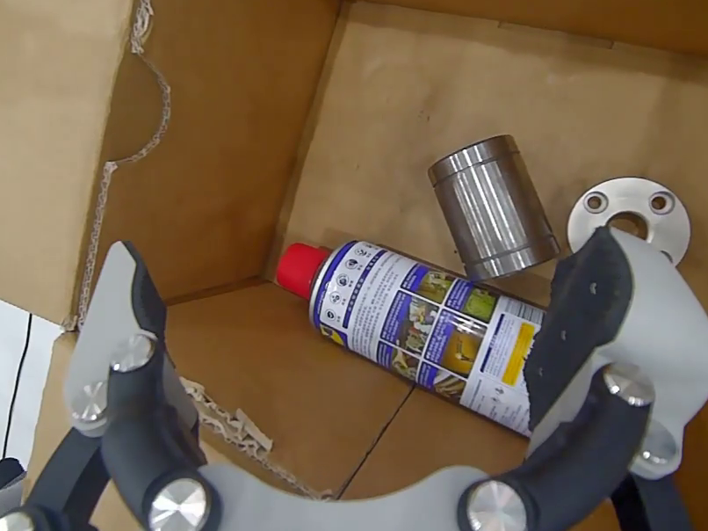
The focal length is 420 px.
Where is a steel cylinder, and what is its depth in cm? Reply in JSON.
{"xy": [491, 207], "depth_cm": 21.8}
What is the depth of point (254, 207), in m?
0.291
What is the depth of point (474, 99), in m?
0.268
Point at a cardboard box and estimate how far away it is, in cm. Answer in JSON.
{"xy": [233, 83], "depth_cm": 23.4}
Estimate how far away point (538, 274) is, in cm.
25.7
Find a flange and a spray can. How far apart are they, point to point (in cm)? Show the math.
Flange: pixel (628, 218), depth ≈ 23.2 cm
Spray can: pixel (426, 338), depth ≈ 22.1 cm
Difference across the image ≈ 13.2 cm
Depth difference = 23.2 − 22.1 = 1.1 cm
Straight-line distance = √(difference across the image² + depth difference²) = √(13.2² + 1.1²) = 13.2 cm
